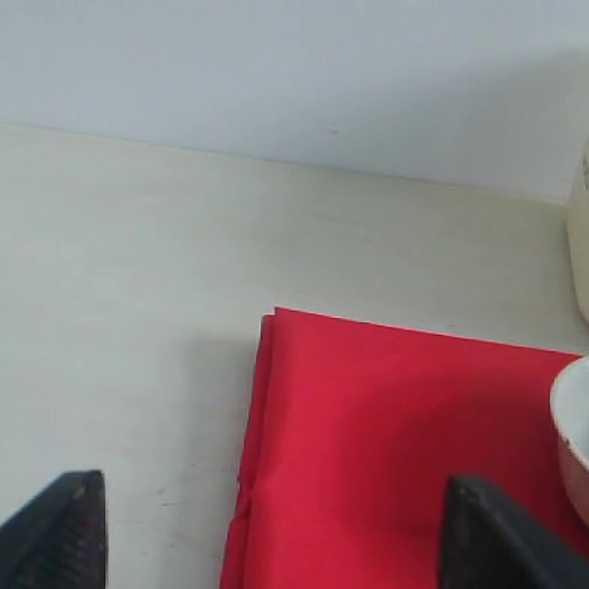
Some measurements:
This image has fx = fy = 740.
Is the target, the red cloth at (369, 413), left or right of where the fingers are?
right
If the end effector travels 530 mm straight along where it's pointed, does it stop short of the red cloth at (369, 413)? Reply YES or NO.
NO
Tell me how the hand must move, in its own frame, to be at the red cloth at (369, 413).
right: 47 mm, down: 102 mm and forward: 237 mm
